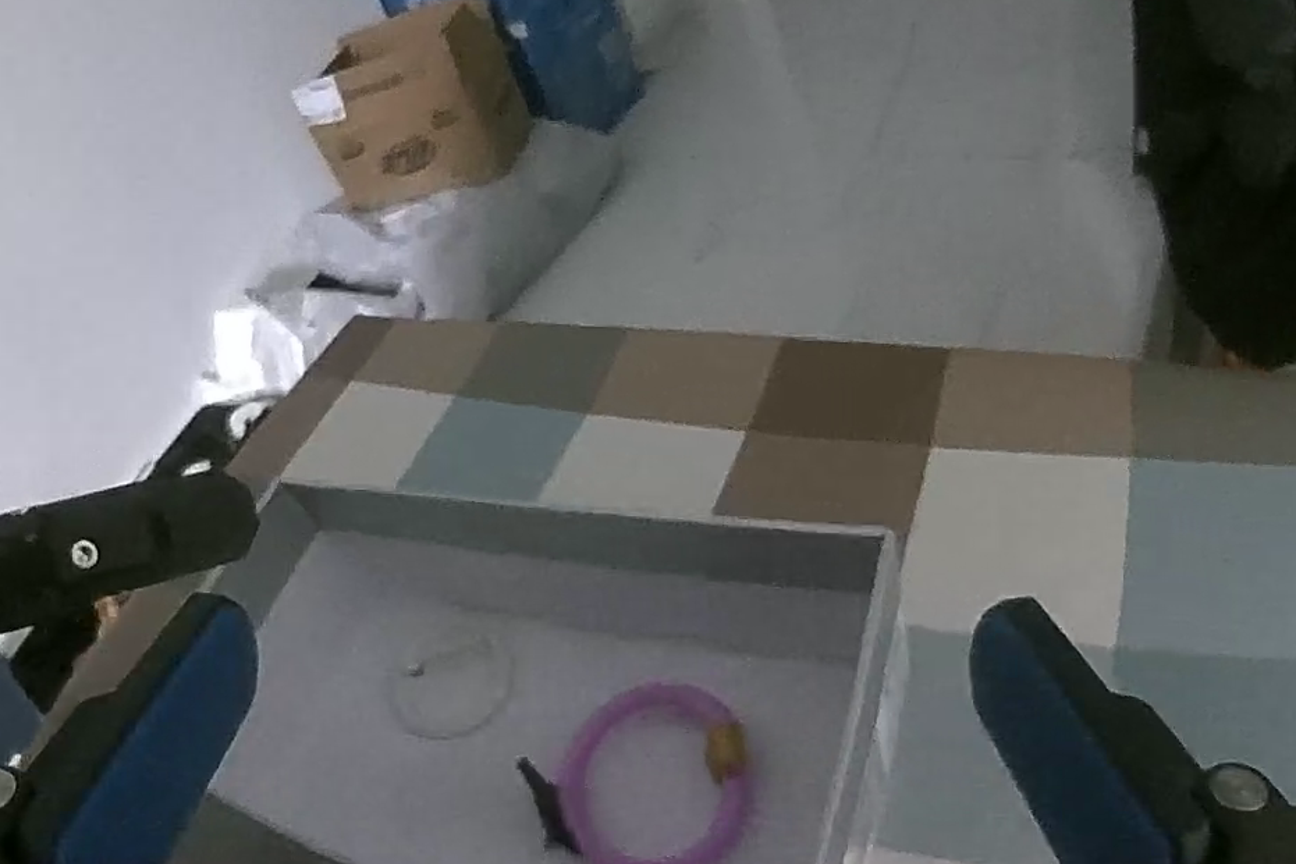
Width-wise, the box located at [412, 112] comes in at 0.291 m.
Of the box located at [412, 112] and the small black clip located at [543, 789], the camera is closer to the small black clip.
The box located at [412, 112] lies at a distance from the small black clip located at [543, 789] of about 1.038 m.
